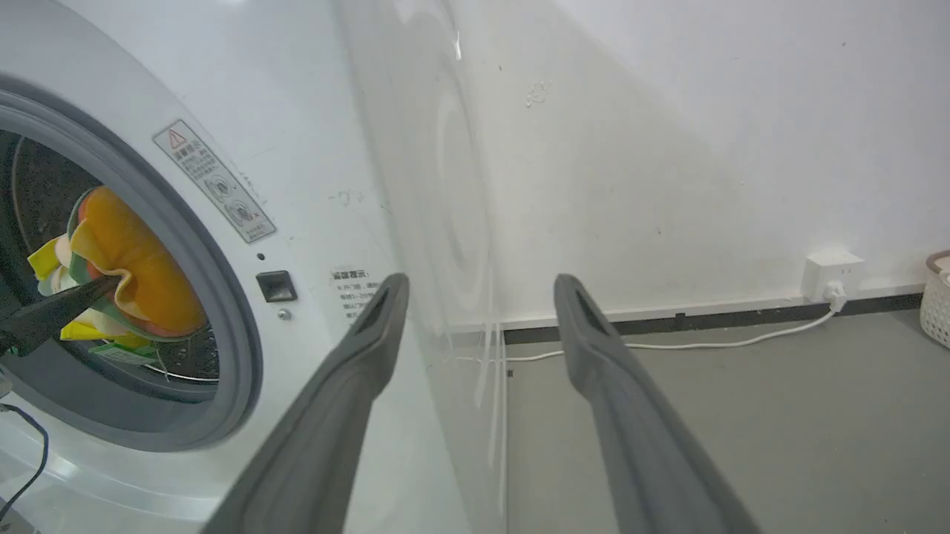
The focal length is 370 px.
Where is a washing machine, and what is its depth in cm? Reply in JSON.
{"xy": [265, 117], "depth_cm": 18.4}
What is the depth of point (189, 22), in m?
0.17
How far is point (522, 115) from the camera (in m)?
0.65
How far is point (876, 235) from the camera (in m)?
0.71
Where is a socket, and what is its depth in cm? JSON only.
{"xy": [833, 264], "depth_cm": 73.1}
